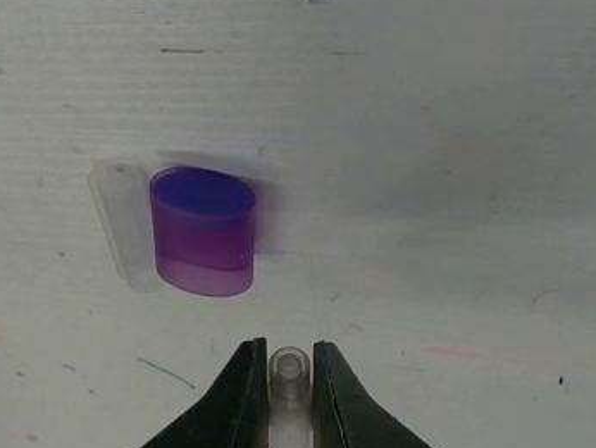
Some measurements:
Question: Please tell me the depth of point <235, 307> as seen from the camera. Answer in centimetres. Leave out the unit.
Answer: 20.8

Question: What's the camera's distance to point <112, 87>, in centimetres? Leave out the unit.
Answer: 15.2

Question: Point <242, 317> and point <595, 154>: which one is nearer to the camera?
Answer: point <595, 154>

